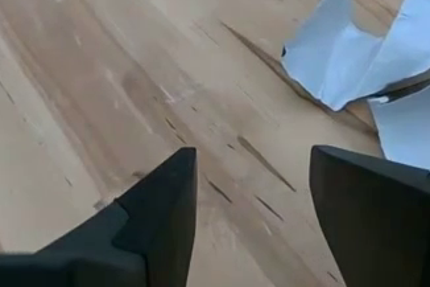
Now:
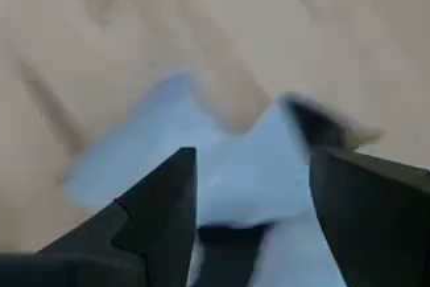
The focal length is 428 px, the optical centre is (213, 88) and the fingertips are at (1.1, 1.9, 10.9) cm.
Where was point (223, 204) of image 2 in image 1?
[396, 70]
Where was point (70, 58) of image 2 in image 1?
[261, 20]
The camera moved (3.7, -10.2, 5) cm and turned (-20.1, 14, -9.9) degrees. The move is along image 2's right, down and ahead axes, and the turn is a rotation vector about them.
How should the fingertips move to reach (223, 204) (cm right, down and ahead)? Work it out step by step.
In image 1: (396, 70)
Lens distortion: small
With the camera's turn undone = (396, 70) rotated by (20.1, -14, 9.9) degrees = (303, -58)
Disparity in y = -58 - 204 = -262 px
Pixels from centre = -58 - 88 = -146 px
Depth = (focal length · move down - pixels from centre · move ahead) / disparity = (428 · (-10.2) - (-146) · 5) / (-262) = (-4365.6 - (-730)) / (-262) = -3635.6 / (-262) = 13.9 cm
Right of the camera = (x - centre x) · depth / focal length = (223 - 213) · 13.9 / 428 = 0.3 cm
Down from the camera = (y - centre y) · depth / focal length = (204 - 88) · 13.9 / 428 = 3.8 cm
From the fingertips = (right, down, depth) - fingertips = (0.3, 3.8, 13.9) - (1.1, 1.9, 10.9) = (-0.8, 1.9, 3.0) cm
Would the fingertips close on that exact spot? no
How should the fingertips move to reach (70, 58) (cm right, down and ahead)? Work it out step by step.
In image 1: (261, 20)
Lens distortion: small
With the camera's turn undone = (261, 20) rotated by (20.1, -14, 9.9) degrees = (181, -149)
Disparity in y = -149 - 58 = -207 px
Pixels from centre = -149 - 88 = -237 px
Depth = (focal length · move down - pixels from centre · move ahead) / disparity = (428 · (-10.2) - (-237) · 5) / (-207) = (-4365.6 - (-1185)) / (-207) = -3180.6 / (-207) = 15.4 cm
Right of the camera = (x - centre x) · depth / focal length = (70 - 213) · 15.4 / 428 = -5.1 cm
Down from the camera = (y - centre y) · depth / focal length = (58 - 88) · 15.4 / 428 = -1.1 cm
From the fingertips = (right, down, depth) - fingertips = (-5.1, -1.1, 15.4) - (1.1, 1.9, 10.9) = (-6.2, -3.0, 4.5) cm
Would the fingertips close on that exact spot? no
